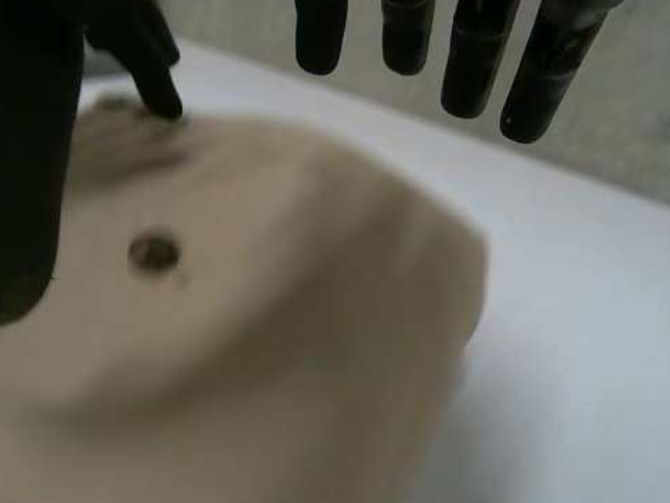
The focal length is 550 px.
### How far does the surface at x=451, y=176 lie from the point of view of this shot?
Options: 524 millimeters | 1079 millimeters
524 millimeters

### Depth-wise, which is further back, the surface at x=437, y=427 or the surface at x=282, y=90?
Options: the surface at x=437, y=427 | the surface at x=282, y=90
the surface at x=282, y=90

### How far away from the viewer does the surface at x=629, y=412 sit?
Options: 268 millimeters | 403 millimeters
268 millimeters

### Is the surface at x=379, y=4 set back farther from the camera than the surface at x=321, y=126?
Options: Yes | No
Yes

### i need the depth for the surface at x=618, y=101
Options: 584 millimeters | 1095 millimeters
584 millimeters

